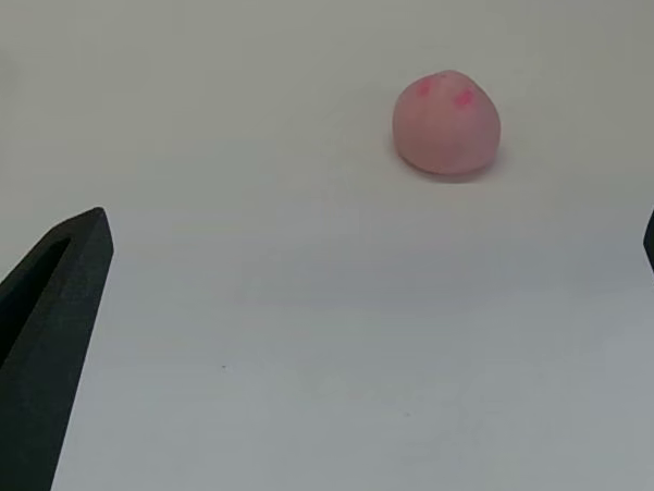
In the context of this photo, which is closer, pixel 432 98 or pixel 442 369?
pixel 442 369

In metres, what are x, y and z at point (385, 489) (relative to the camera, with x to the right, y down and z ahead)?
(0.022, 0.090, 0.259)

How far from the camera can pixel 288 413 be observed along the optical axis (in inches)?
11.18

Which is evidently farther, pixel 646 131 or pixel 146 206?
pixel 646 131

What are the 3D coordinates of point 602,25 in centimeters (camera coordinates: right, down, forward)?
(20.7, -16.6, 53.4)

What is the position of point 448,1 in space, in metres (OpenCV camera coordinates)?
(0.097, -0.195, 0.567)

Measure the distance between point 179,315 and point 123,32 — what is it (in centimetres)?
29.9

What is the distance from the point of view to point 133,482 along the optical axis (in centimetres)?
26.1

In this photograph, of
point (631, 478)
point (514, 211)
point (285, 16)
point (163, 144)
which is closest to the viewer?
point (631, 478)

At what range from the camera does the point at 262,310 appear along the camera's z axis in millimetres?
325

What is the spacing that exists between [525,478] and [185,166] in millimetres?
252

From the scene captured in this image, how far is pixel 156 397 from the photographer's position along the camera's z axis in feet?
0.949

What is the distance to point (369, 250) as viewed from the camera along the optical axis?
35.5cm

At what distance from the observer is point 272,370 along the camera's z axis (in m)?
0.300

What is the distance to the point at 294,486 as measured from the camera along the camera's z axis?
0.261m

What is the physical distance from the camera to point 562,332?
1.033ft

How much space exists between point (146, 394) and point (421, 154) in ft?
0.653

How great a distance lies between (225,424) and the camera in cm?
28.1

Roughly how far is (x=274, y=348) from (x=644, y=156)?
0.253 metres

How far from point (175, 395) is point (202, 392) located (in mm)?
11

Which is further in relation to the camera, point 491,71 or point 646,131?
point 491,71

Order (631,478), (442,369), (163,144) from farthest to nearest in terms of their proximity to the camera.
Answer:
(163,144)
(442,369)
(631,478)

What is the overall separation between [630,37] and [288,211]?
0.315 m
